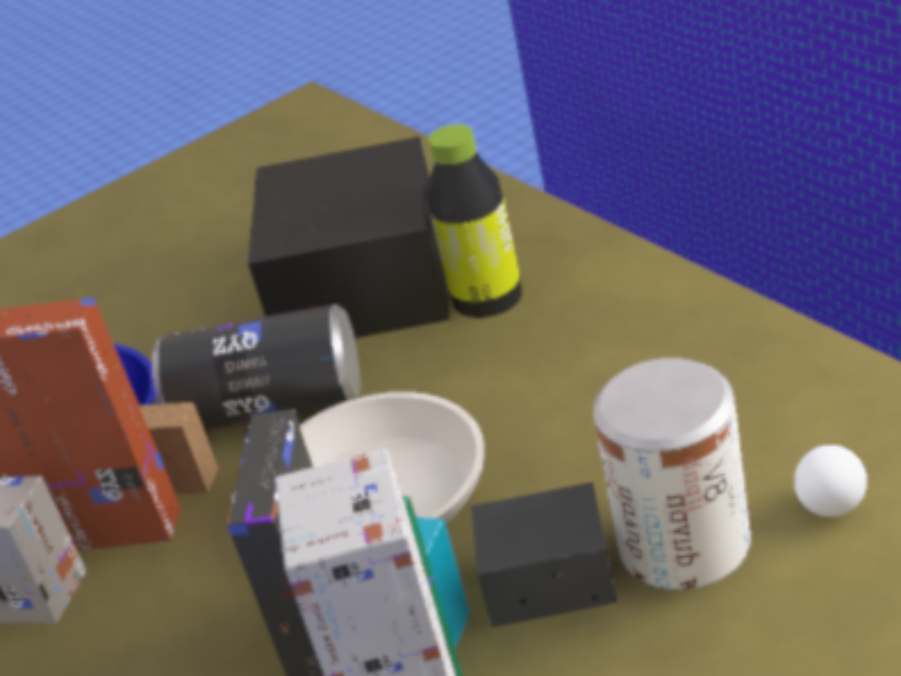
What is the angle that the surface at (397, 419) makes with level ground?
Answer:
About 57 deg
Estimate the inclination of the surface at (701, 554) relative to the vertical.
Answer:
About 0 deg
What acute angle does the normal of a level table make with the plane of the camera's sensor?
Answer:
About 35 deg
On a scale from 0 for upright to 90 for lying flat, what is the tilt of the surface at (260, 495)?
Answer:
About 90 deg
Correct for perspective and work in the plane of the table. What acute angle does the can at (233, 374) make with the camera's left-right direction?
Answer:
About 1 deg
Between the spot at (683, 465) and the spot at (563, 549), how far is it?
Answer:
About 9 cm
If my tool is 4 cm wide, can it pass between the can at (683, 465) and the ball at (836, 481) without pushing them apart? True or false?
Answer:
False
